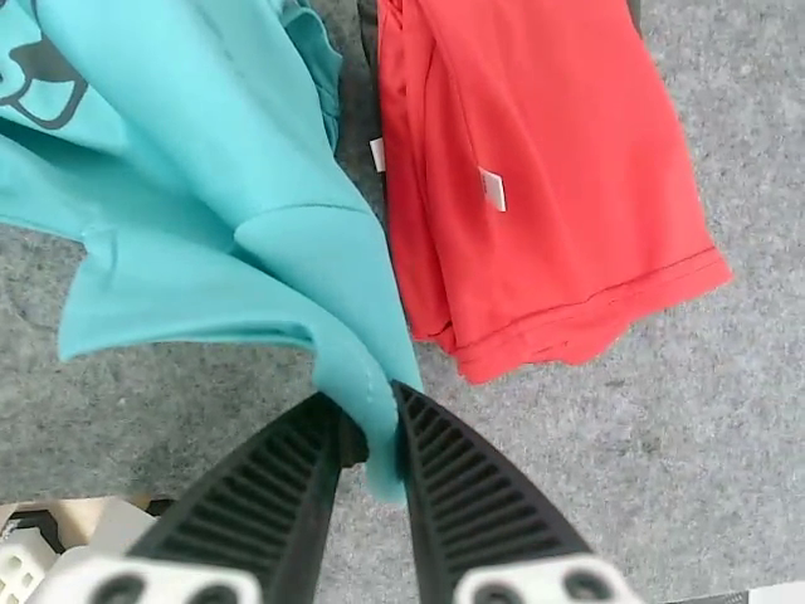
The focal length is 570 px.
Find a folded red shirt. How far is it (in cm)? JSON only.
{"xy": [528, 188], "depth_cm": 24.4}
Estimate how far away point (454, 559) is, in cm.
8.4
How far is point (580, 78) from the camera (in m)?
0.252
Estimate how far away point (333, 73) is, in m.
0.260
